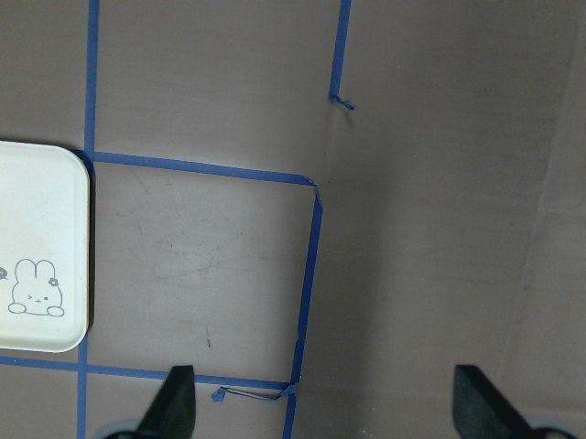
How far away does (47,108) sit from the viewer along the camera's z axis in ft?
1.376

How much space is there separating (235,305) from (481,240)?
0.277 meters

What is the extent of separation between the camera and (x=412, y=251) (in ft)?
1.518

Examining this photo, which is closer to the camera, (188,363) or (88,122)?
(88,122)

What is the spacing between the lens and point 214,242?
45.3 centimetres

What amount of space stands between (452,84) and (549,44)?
0.105 meters

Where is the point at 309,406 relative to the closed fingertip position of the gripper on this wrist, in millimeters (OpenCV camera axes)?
(4, 159, 335)

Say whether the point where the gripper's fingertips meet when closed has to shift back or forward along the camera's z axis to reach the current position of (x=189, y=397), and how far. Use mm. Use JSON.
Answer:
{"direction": "back", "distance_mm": 23}

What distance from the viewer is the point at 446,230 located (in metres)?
0.459

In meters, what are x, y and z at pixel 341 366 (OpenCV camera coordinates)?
(0.052, 0.166, 0.487)

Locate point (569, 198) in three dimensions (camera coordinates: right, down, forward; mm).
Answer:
(296, -24, 458)

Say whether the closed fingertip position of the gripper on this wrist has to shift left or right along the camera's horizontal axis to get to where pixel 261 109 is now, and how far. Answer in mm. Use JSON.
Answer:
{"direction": "left", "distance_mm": 47}

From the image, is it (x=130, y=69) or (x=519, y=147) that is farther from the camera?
(x=519, y=147)

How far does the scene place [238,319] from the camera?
0.471 m

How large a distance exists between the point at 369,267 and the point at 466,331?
0.138 metres

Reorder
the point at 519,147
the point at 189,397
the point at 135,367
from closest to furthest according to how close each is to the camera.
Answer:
the point at 189,397 → the point at 519,147 → the point at 135,367

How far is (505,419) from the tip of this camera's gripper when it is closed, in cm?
6.5

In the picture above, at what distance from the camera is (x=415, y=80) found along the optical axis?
1.401 feet

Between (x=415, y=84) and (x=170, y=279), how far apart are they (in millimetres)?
326

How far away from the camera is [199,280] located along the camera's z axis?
18.12 inches

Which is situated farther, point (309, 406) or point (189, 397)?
point (309, 406)

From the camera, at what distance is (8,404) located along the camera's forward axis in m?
0.481

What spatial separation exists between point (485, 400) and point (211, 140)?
0.366m

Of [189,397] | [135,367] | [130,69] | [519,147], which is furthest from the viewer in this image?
[135,367]

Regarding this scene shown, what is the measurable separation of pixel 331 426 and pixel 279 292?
0.589 feet

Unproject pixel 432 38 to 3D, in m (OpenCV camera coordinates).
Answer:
(0.136, -0.181, 0.420)

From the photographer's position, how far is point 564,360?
1.629 feet
